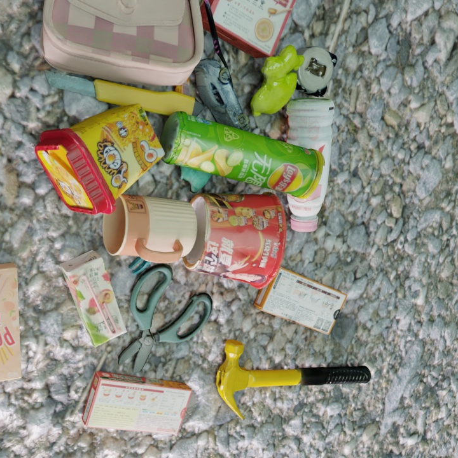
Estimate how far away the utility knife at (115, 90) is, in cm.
76.1
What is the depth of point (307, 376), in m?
0.962
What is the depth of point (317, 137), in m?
0.841
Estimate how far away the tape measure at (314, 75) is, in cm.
85.8
